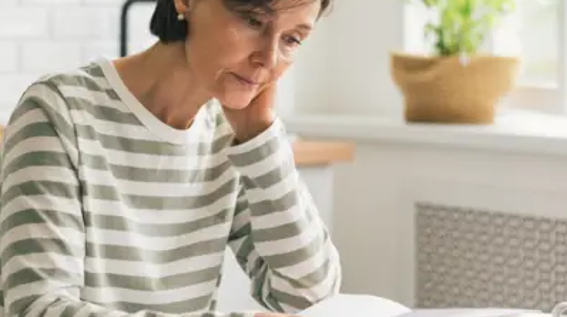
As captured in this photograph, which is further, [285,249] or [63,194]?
[285,249]

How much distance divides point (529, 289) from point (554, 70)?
2.15ft

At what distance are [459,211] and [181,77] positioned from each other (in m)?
1.57

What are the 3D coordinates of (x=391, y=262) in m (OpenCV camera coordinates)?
(0.27, 0.26, 3.38)

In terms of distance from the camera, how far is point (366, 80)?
3.66 m

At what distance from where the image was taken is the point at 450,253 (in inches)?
126

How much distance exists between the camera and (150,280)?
169 centimetres

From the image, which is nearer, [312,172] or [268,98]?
[268,98]

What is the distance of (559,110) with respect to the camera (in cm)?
335

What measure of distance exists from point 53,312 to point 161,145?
360 millimetres

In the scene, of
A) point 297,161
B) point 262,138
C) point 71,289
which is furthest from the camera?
point 297,161

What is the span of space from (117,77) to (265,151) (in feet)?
0.74

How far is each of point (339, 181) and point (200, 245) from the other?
68.9 inches

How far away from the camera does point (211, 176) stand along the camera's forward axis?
181 centimetres

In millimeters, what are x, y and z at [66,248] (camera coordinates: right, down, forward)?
(-239, 99, 1496)

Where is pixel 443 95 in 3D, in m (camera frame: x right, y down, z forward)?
(0.38, -0.15, 3.22)

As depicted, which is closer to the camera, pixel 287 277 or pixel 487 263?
pixel 287 277

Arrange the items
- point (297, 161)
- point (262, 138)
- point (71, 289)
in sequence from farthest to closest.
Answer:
point (297, 161)
point (262, 138)
point (71, 289)

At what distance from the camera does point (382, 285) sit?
341 centimetres

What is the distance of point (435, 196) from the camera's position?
10.6 ft

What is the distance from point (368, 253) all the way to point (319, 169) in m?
0.39

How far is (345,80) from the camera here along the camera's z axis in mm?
3726

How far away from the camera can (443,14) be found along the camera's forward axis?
10.6 ft
